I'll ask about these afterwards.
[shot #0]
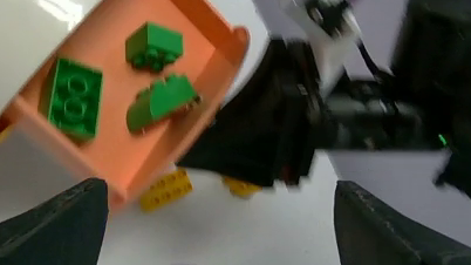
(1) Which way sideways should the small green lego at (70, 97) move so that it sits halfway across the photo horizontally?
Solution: right
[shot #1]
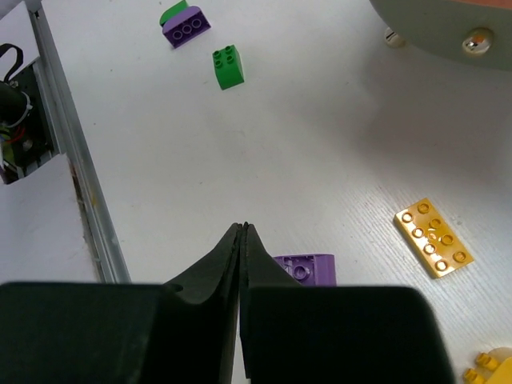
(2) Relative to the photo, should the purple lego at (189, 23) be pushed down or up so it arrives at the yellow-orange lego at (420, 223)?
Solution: down
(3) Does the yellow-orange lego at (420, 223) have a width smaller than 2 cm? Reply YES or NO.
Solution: NO
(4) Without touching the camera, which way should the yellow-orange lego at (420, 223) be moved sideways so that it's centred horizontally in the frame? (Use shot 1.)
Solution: left
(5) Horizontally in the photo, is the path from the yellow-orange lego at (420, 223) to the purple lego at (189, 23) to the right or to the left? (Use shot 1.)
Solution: left
